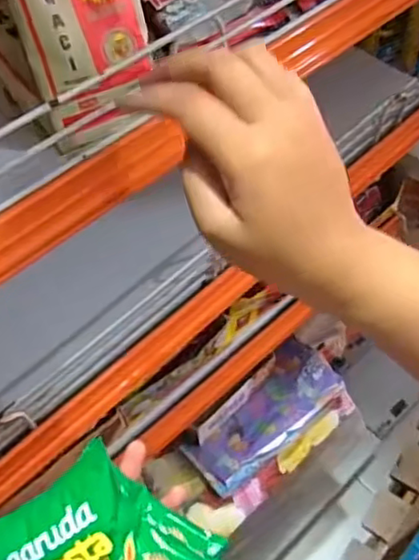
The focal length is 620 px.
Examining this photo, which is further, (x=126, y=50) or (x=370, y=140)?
(x=370, y=140)

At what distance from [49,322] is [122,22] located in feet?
0.94

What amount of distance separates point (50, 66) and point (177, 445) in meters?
0.65

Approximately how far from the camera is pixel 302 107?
1.012ft

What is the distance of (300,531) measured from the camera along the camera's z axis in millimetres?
1278

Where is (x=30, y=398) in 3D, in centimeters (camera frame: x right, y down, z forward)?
(-13.3, 8.7, 46.5)

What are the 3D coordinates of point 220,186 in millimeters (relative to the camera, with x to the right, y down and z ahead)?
(6, -46, 307)

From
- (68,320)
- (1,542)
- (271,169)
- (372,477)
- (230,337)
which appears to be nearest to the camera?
(271,169)

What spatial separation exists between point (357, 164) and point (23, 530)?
48.3 cm

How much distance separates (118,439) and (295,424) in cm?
31.6

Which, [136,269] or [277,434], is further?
[277,434]

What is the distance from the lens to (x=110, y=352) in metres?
0.50

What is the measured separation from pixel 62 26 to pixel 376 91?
0.47 meters

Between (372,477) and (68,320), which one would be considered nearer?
(68,320)

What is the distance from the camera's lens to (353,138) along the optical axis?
598mm

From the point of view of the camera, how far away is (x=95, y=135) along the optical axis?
36.3 cm

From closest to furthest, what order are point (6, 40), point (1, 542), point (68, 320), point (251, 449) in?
point (1, 542) < point (6, 40) < point (68, 320) < point (251, 449)

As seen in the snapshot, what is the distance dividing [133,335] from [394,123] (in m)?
0.35

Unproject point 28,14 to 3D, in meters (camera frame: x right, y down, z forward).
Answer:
(-0.098, -0.144, 0.335)

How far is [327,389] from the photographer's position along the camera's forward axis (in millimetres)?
934

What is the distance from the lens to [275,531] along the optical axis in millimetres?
1246

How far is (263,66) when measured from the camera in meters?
0.30

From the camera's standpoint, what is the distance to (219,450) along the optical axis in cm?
88.0
